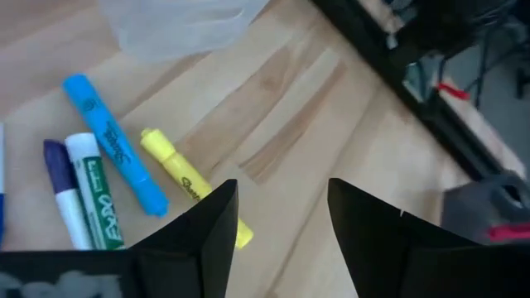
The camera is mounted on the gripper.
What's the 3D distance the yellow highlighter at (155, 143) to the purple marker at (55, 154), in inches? It's about 2.5 inches.
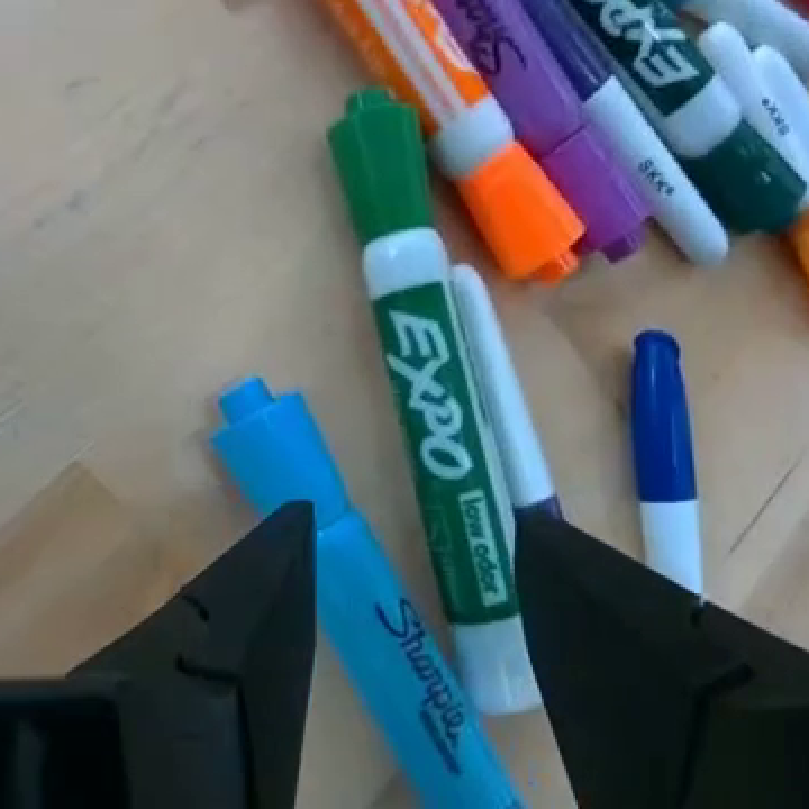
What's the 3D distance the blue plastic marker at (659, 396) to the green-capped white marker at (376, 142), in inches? It's about 3.3 inches.
